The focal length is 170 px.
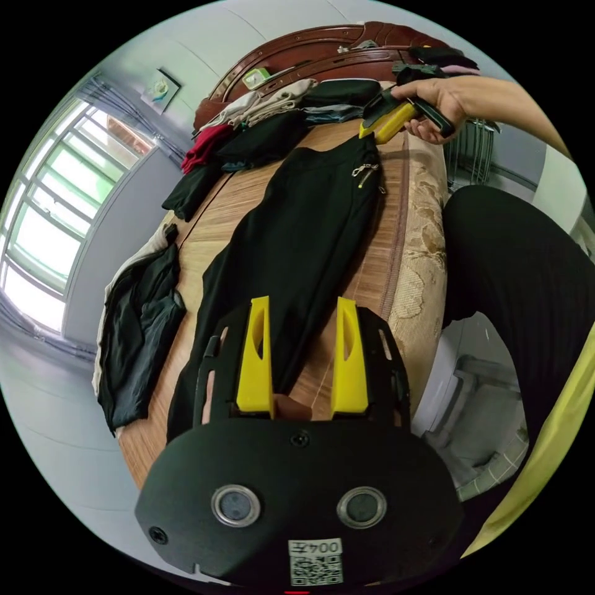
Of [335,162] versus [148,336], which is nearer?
[335,162]

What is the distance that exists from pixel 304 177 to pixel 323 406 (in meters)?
0.478

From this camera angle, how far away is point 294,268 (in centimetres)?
28.1

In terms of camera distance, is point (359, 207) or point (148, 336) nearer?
point (359, 207)

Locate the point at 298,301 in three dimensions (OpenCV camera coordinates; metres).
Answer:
(-0.001, -0.002, 0.252)

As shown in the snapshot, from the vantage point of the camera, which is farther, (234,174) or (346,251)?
(234,174)

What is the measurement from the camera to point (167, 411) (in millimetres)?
360

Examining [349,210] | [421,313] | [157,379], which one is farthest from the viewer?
[157,379]

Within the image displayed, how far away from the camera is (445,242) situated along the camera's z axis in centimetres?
22.4

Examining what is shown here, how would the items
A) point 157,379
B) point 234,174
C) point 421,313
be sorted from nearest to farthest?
point 421,313, point 157,379, point 234,174

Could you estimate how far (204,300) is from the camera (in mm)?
369

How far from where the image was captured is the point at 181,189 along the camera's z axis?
0.809 meters

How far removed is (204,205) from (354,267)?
842 mm

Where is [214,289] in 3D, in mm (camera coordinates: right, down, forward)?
(-177, -29, 342)

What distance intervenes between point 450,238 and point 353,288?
0.205 m

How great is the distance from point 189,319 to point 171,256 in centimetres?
36.3

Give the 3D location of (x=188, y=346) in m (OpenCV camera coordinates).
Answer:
(-0.288, 0.111, 0.391)

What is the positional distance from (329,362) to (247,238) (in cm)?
30.5

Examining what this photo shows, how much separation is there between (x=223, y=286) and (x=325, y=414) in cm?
29.2

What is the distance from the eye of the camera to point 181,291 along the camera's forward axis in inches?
19.99

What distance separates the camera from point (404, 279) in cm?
21.7

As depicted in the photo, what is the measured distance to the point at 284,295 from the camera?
270mm

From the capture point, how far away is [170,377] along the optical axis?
39.4 cm
